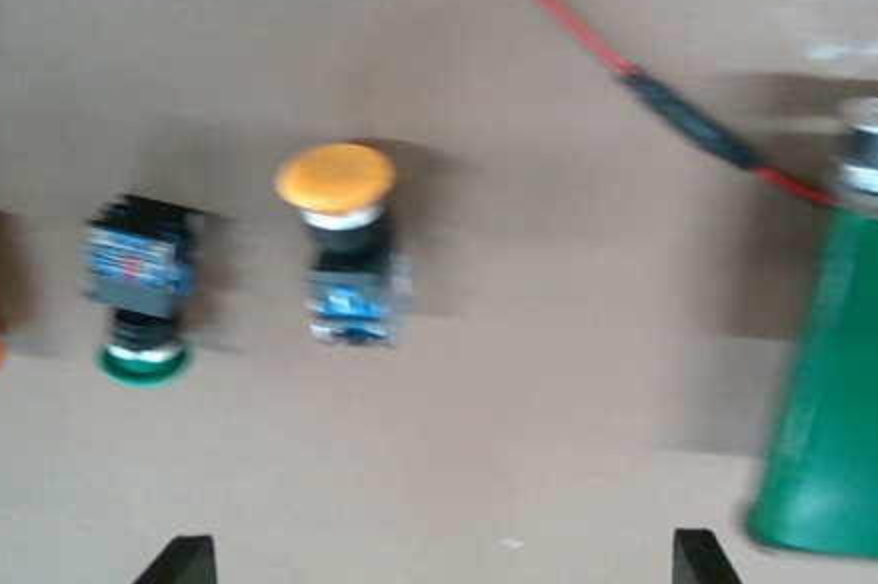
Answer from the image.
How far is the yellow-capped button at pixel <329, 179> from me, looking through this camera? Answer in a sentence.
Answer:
The yellow-capped button at pixel <329, 179> appears at a camera distance of 28.0 centimetres.
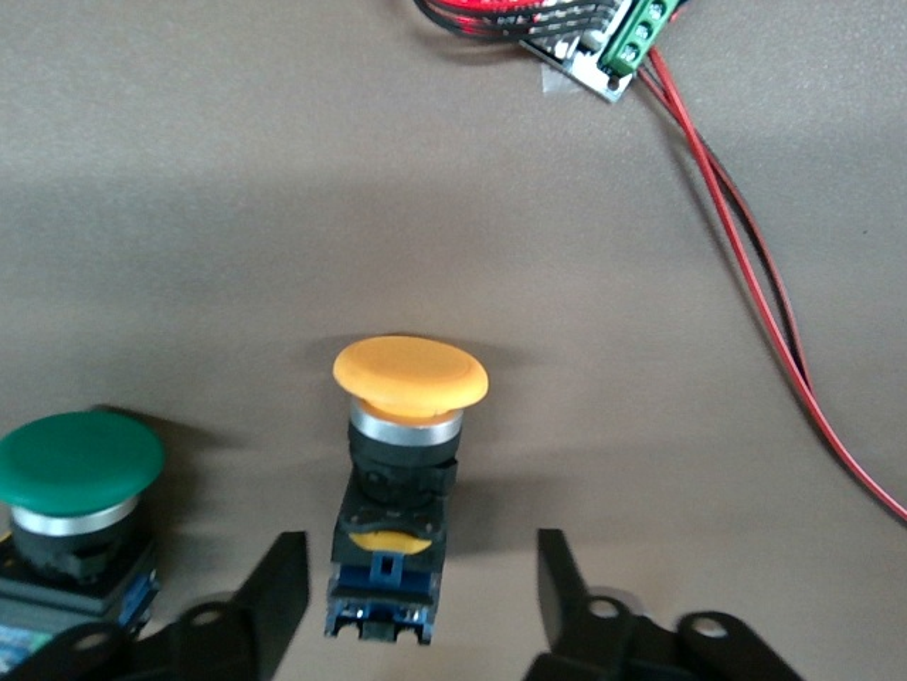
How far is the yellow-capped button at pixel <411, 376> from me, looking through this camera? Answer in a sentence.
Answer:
The yellow-capped button at pixel <411, 376> appears at a camera distance of 13.2 centimetres.
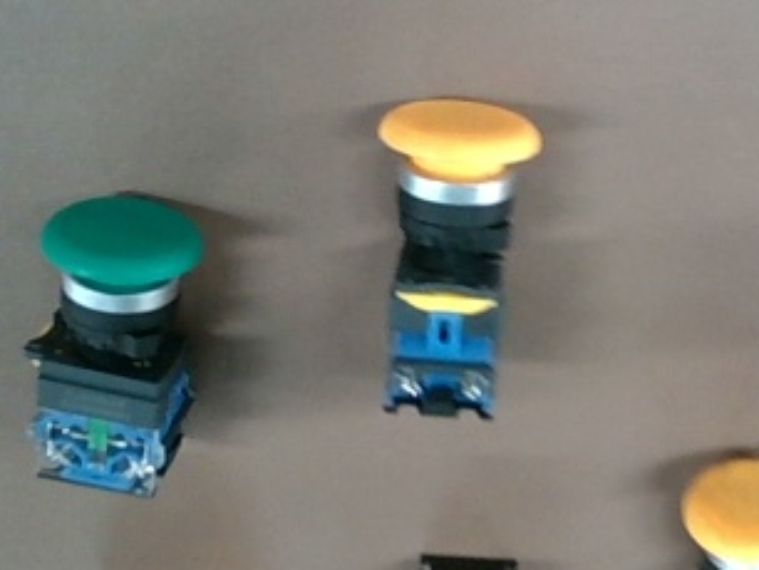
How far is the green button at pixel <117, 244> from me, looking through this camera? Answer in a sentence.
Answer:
The green button at pixel <117, 244> appears at a camera distance of 24.1 centimetres.
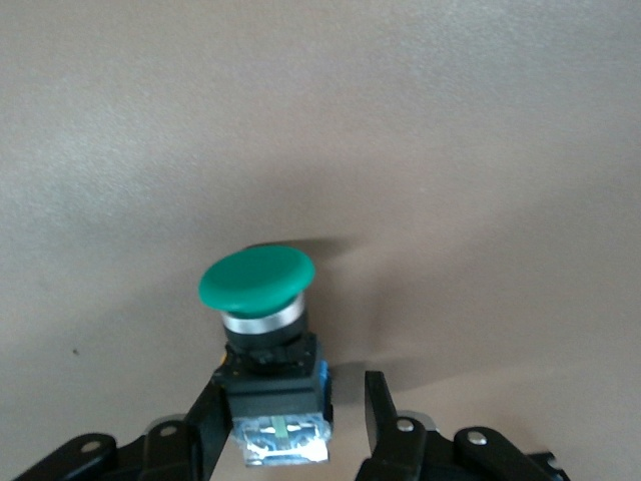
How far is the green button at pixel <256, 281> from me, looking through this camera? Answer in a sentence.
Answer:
The green button at pixel <256, 281> appears at a camera distance of 12.3 centimetres.
